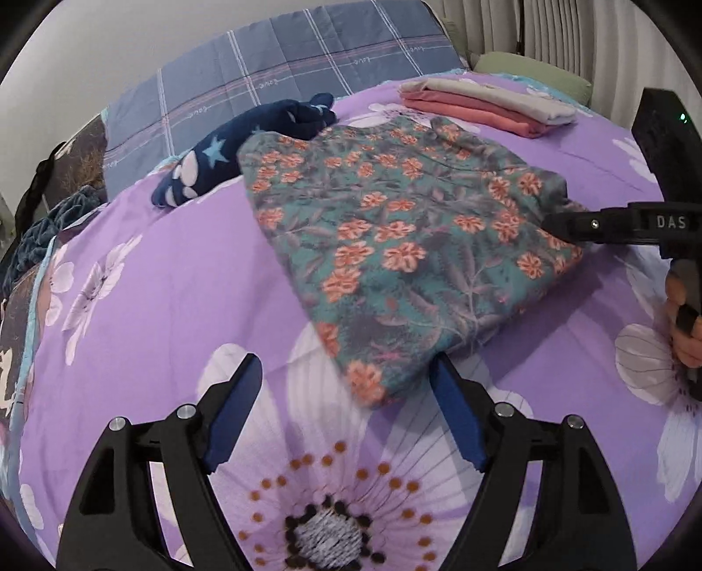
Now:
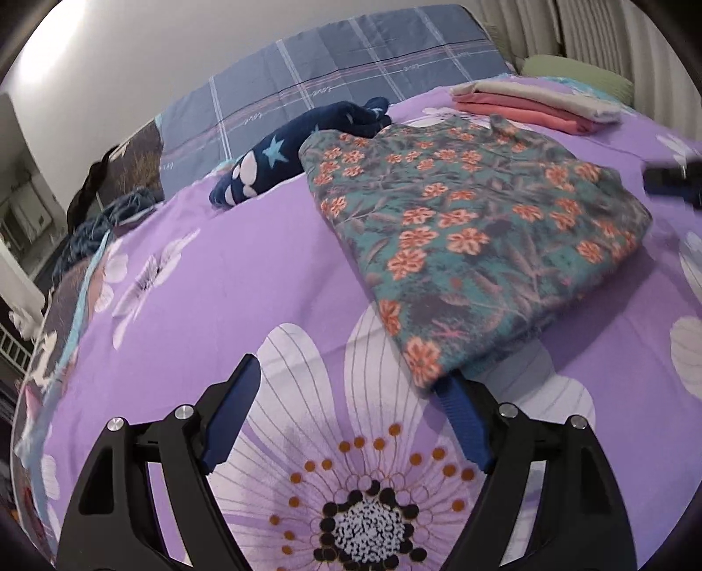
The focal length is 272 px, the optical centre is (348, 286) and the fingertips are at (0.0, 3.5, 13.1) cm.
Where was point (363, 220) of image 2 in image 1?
[299, 235]
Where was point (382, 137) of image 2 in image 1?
[323, 139]
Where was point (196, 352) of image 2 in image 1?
[147, 371]
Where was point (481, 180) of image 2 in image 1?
[422, 188]
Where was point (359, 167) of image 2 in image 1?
[297, 172]
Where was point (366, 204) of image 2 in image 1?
[302, 217]
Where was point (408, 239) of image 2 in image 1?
[344, 256]
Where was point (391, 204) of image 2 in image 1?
[327, 216]
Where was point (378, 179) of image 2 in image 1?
[316, 186]
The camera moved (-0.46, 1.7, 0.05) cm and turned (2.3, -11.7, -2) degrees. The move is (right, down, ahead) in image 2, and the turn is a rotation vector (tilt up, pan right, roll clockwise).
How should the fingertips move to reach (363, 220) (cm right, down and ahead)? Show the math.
Match in image 1: (299, 235)
Lens distortion: small
Corrected for the turn = (299, 235) rotated by (-2.3, 11.7, 2) degrees = (357, 246)
Shift in y = 246 − 220 = 26 px
Pixels from centre = 246 − 286 = -40 px
Depth = (focal length × move down − pixels from centre × move ahead) / shift = (272 × 1.7 − (-40) × 0.05) / 26 = (462.4 − (-2)) / 26 = 464.4 / 26 = 17.9 cm
Right of the camera = (x − centre x) × depth / focal length = (363 − 348) × 17.9 / 272 = 1.0 cm
Down from the camera = (y − centre y) × depth / focal length = (220 − 286) × 17.9 / 272 = -4.3 cm
Offset = (right, down, depth) − fingertips = (1.0, -4.3, 17.9) − (0.0, 3.5, 13.1) = (1.0, -7.8, 4.8) cm
Between the fingers? no
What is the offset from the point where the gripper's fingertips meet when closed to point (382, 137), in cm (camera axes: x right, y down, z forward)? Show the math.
Match in image 1: (323, 139)
Lens distortion: too large to triangulate
Estimated depth ≈ 27.4 cm
Right of the camera ≈ 3.9 cm
Down from the camera ≈ -16.9 cm
Offset = (right, down, depth) − fingertips = (3.9, -16.9, 27.4) − (0.0, 3.5, 13.1) = (3.9, -20.4, 14.3) cm
Between the fingers? no
